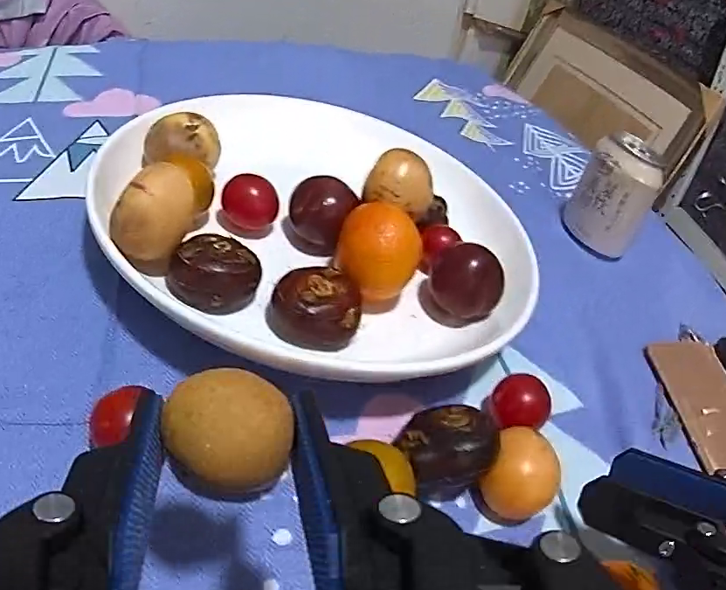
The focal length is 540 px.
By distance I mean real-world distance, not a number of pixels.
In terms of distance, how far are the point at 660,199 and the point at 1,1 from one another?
1.503m

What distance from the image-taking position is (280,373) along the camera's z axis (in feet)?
0.777

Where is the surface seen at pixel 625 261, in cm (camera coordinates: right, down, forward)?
(23.1, -2.6, 42.6)

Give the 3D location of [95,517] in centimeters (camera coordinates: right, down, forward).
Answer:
(-3.9, 3.5, 7.0)

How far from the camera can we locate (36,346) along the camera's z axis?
20.3 centimetres

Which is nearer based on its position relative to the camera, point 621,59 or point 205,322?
point 205,322

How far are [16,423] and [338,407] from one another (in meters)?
0.136

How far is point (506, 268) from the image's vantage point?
1.029 feet

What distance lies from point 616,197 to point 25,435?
0.409 m

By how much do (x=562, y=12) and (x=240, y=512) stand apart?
1612mm

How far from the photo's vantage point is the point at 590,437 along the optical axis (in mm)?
265

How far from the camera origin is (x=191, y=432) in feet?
0.335

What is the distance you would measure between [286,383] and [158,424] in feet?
0.430

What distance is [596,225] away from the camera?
40.0 cm

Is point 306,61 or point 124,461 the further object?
point 306,61

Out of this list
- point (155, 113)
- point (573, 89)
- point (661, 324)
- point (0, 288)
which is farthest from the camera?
point (573, 89)

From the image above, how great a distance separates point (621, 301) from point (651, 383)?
0.080m

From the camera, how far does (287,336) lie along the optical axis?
23.4 cm

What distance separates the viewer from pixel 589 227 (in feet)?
1.332

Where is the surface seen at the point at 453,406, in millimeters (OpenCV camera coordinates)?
(40, 47, 223)

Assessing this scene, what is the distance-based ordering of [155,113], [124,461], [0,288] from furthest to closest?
[155,113] > [0,288] > [124,461]

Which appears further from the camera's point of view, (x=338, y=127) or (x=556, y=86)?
(x=556, y=86)

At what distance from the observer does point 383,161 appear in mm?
283
